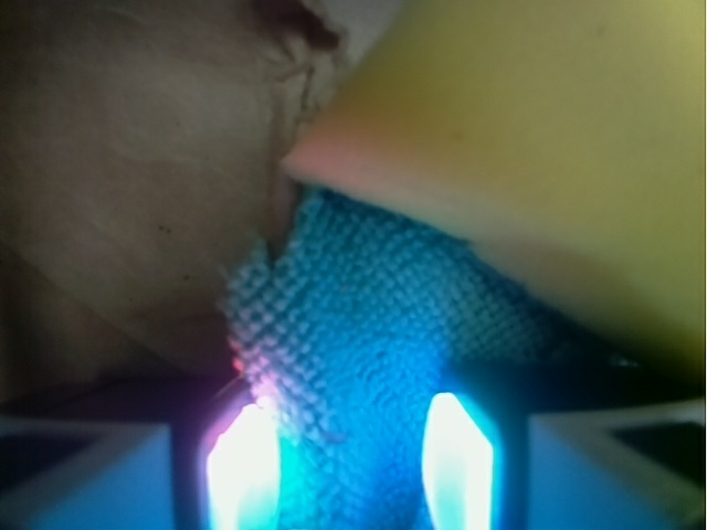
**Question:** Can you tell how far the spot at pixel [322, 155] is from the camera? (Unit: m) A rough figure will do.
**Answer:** 0.07 m

